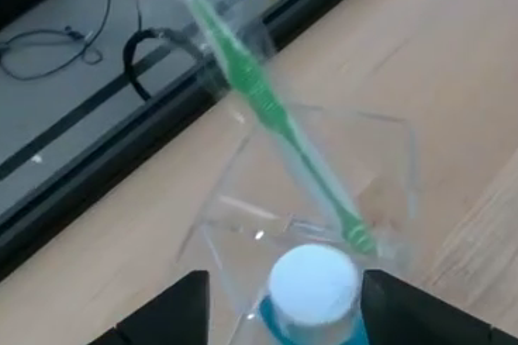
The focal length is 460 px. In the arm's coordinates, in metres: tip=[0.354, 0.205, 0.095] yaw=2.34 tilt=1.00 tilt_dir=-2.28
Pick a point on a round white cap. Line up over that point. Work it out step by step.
Round white cap: at (316, 317)
Spot straight below the gripper: (284, 289)
Error right in the image ≈ 0.007 m
Error up in the image ≈ -0.007 m
Image right, in the arm's axes = (cos(yaw), sin(yaw)) = (cos(2.34), sin(2.34)) = (-0.696, 0.718)
Image up, in the arm's axes = (-sin(yaw), cos(yaw)) = (-0.718, -0.696)
Move = error right * image right + error up * image up = 0.007 * (-0.696, 0.718) + (-0.007) * (-0.718, -0.696) = (0.000, 0.010) m
New position = tip + move = (0.354, 0.205) + (0.000, 0.010) = (0.354, 0.215) m
Distance to move = sqrt(0.000^2 + 0.010^2) = 0.010 m
Lined up before the move (within 0.02 m)? 0.010 < 0.02, so yes
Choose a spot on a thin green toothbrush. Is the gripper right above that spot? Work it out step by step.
Thin green toothbrush: at (273, 106)
Spot straight below the gripper: (284, 289)
Error right in the image ≈ 0.000 m
Error up in the image ≈ 0.069 m
Image right, in the arm's axes = (cos(yaw), sin(yaw)) = (cos(2.34), sin(2.34)) = (-0.696, 0.718)
Image up, in the arm's axes = (-sin(yaw), cos(yaw)) = (-0.718, -0.696)
Move = error right * image right + error up * image up = 0.000 * (-0.696, 0.718) + 0.069 * (-0.718, -0.696) = (-0.050, -0.048) m
New position = tip + move = (0.354, 0.205) + (-0.050, -0.048) = (0.304, 0.157) m
Distance to move = sqrt((-0.050)^2 + (-0.048)^2) = 0.069 m
Lined up (within 0.02 m)? 0.069 >= 0.02, so no
